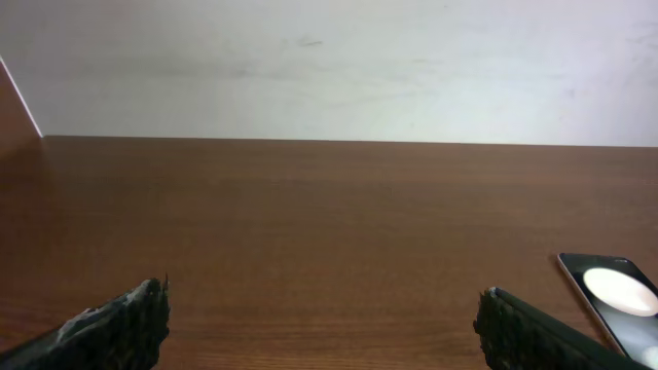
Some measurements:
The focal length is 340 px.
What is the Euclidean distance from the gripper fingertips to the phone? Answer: It's 13.9 inches.
